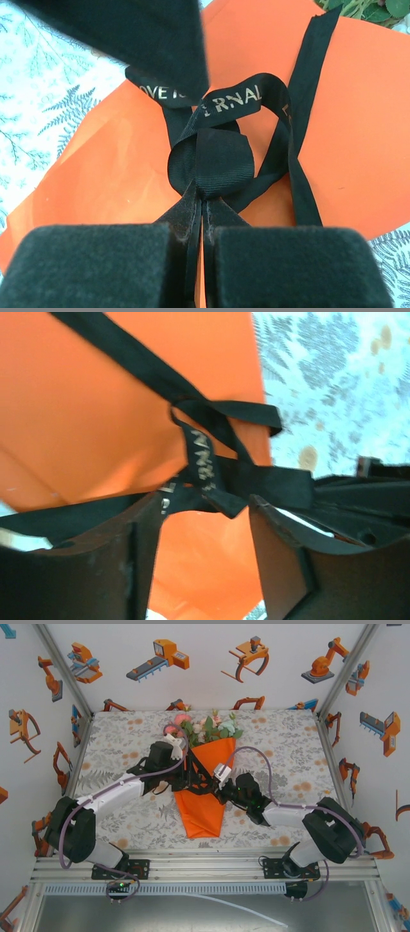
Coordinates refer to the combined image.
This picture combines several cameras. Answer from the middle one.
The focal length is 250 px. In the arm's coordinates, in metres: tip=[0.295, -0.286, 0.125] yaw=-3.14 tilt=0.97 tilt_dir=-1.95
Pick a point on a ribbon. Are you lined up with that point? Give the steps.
Ribbon: at (201, 456)
Where the gripper would land if lowered straight down: (177, 491)
Offset right in the image: about 0.008 m
Offset up in the image: about 0.025 m
Image right, in the arm's axes = (cos(yaw), sin(yaw)) = (cos(-3.14), sin(-3.14)) = (-1.000, -0.002)
Image up, in the arm's axes = (-sin(yaw), cos(yaw)) = (0.002, -1.000)
Move = offset right * image right + offset up * image up = 0.008 * (-1.000, -0.002) + 0.025 * (0.002, -1.000) = (-0.008, -0.025) m
Goal = tip + move = (0.295, -0.286) + (-0.008, -0.025) = (0.287, -0.311) m
Distance to move = sqrt((-0.008)^2 + (-0.025)^2) = 0.026 m
Lined up (within 0.02 m)? 0.026 >= 0.02, so no
